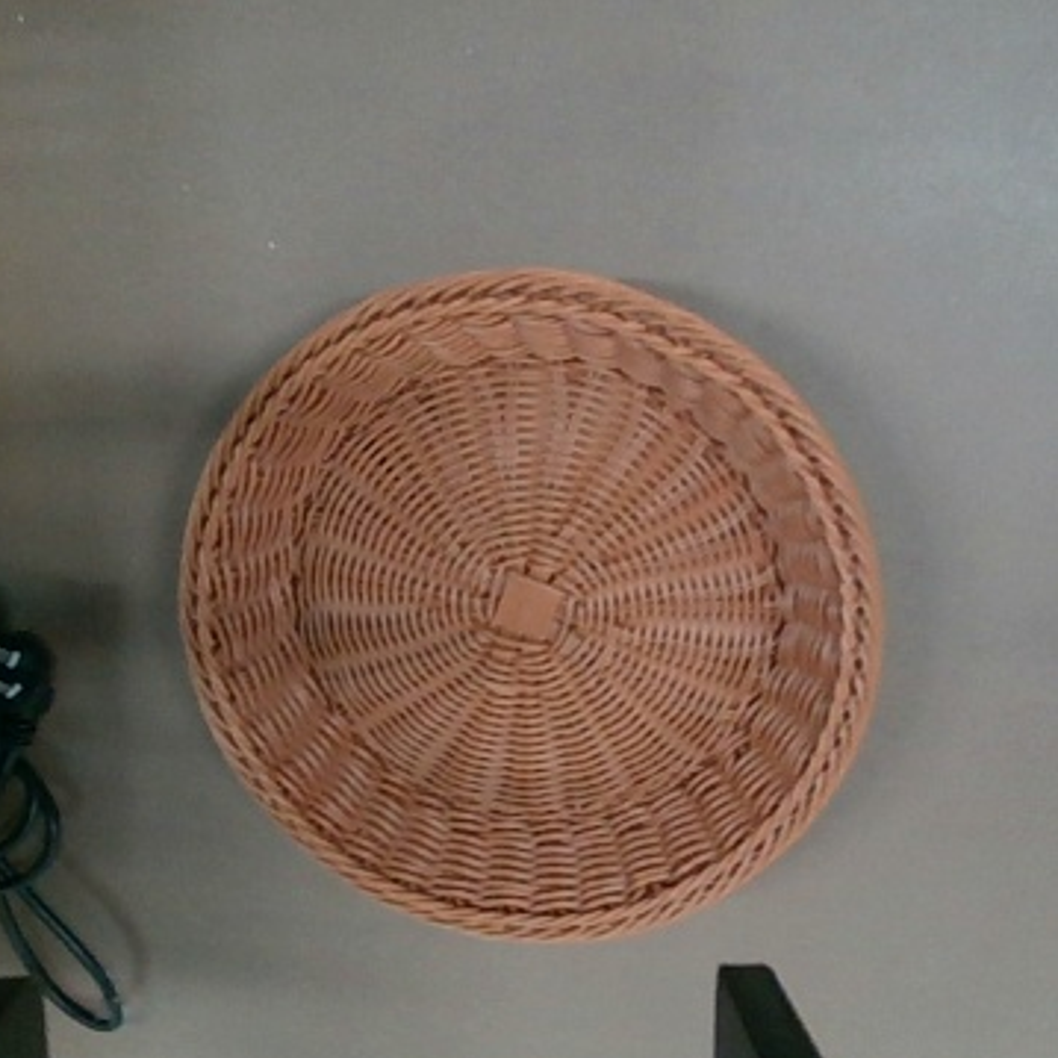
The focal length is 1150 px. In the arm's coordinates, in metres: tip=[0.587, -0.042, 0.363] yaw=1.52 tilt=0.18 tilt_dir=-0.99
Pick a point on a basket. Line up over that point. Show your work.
Basket: at (531, 590)
Spot straight below the gripper: (617, 506)
Error right in the picture: about -0.038 m
Error up in the picture: about -0.040 m
Picture right, in the arm's axes = (cos(yaw), sin(yaw)) = (cos(1.52), sin(1.52)) = (0.051, 0.999)
Picture up, in the arm's axes = (-sin(yaw), cos(yaw)) = (-0.999, 0.051)
Move = error right * picture right + error up * picture up = -0.038 * (0.051, 0.999) + (-0.040) * (-0.999, 0.051) = (0.038, -0.040) m
Target = tip + move = (0.587, -0.042) + (0.038, -0.040) = (0.625, -0.082) m
Distance to move = sqrt(0.038^2 + (-0.040)^2) = 0.055 m
Lined up to begin with (within 0.02 m)? 0.055 >= 0.02, so no
